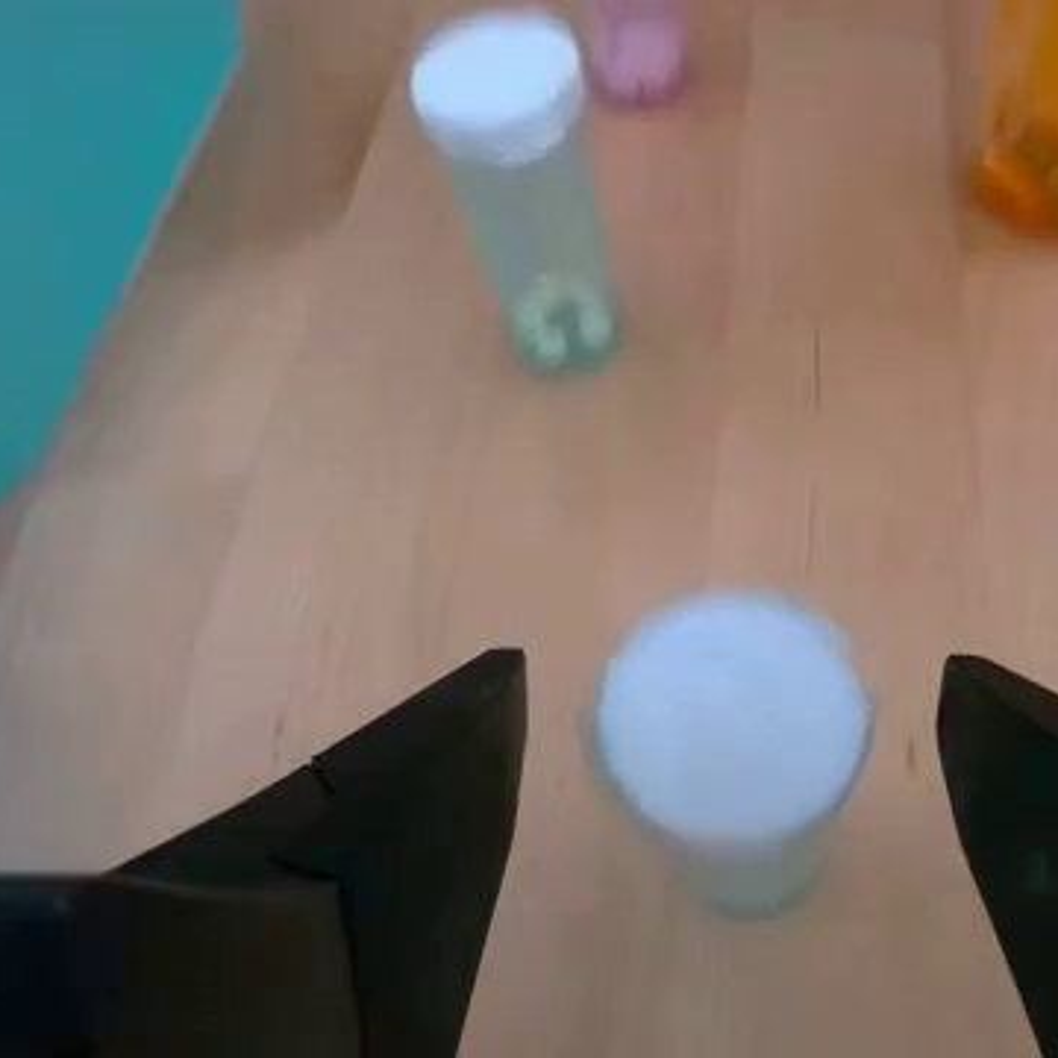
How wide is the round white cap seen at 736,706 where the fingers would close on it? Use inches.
1.0 in

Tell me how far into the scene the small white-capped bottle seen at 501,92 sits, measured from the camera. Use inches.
5.7 in

